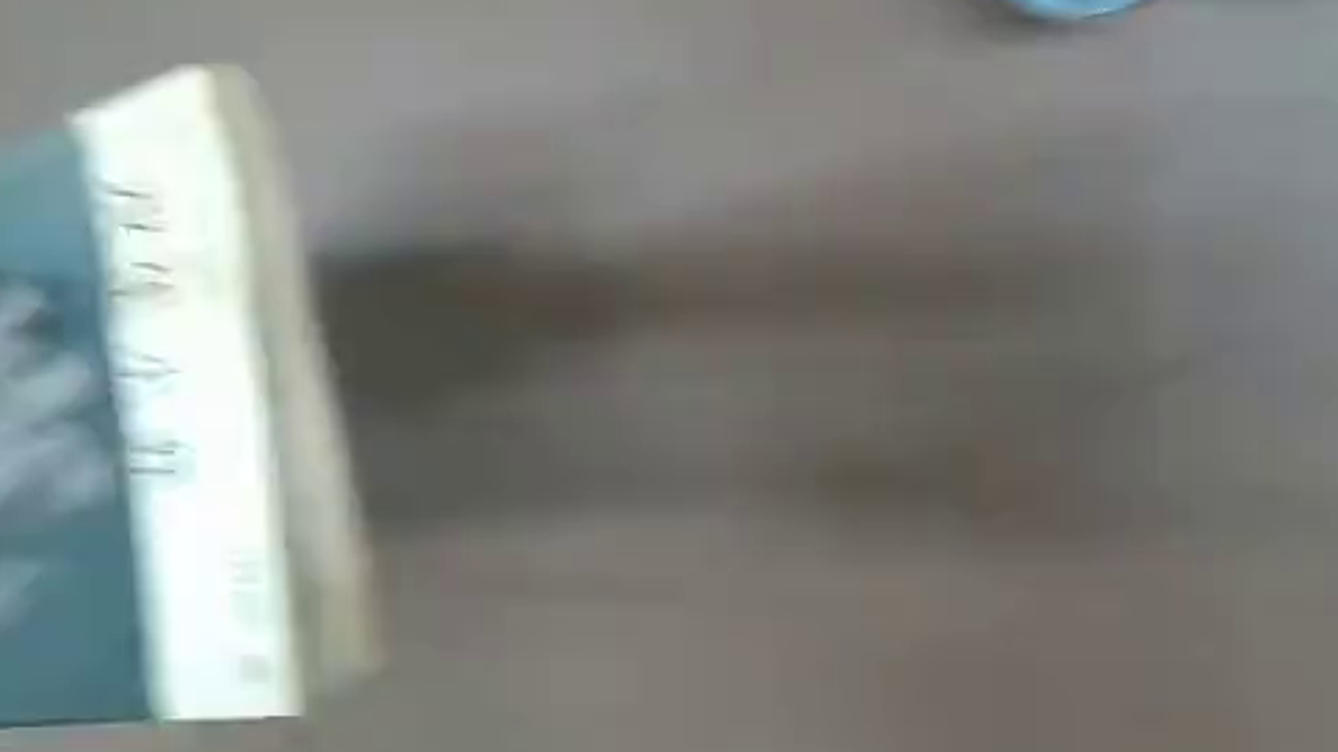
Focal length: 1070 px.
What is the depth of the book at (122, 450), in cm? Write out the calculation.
Actual span ≈ 17.3 cm
Edges: (110, 100), (132, 716)
Span in the image = √((132 − 110)² + (716 − 100)²) = 616 px
Distance = focal length × actual span / span in the image = 1070 × 17.3 / 616 = 30.1 cm
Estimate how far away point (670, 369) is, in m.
0.585
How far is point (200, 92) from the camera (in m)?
0.280
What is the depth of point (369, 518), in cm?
68.9
